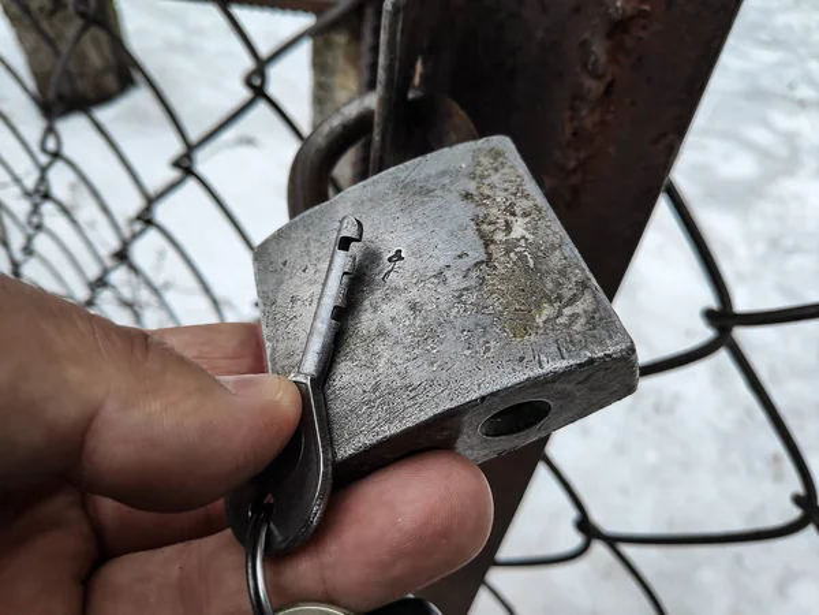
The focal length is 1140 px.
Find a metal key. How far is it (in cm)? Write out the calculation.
Position in the image: (311, 443)
Edge pixels: (262, 582), (355, 219)
Apparent size = sqrt((355 - 262)^2 + (582 - 219)^2) = 375 px
Actual size ≈ 6.4 cm
Distance = focal length * actual size / apparent size = 1140 * 6.4 / 375 = 19.5 cm
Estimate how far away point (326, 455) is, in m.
0.189
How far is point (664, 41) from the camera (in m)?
0.173
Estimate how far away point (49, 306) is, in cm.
21.0
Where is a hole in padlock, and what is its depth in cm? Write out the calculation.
Position in the image: (515, 418)
Edge pixels: (481, 431), (550, 406)
Apparent size = sqrt((550 - 481)^2 + (431 - 406)^2) = 73 px
Actual size ≈ 1.3 cm
Distance = focal length * actual size / apparent size = 1140 * 1.3 / 73 = 20.3 cm
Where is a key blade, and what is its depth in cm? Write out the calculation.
Position in the image: (331, 301)
Edge pixels: (311, 376), (352, 216)
Apparent size = sqrt((352 - 311)^2 + (376 - 216)^2) = 165 px
Actual size ≈ 2.8 cm
Distance = focal length * actual size / apparent size = 1140 * 2.8 / 165 = 19.3 cm
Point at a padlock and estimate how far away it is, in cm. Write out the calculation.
Position in the image: (448, 312)
Edge pixels: (257, 265), (634, 358)
Apparent size = sqrt((634 - 257)^2 + (358 - 265)^2) = 388 px
Actual size ≈ 6.4 cm
Distance = focal length * actual size / apparent size = 1140 * 6.4 / 388 = 18.8 cm
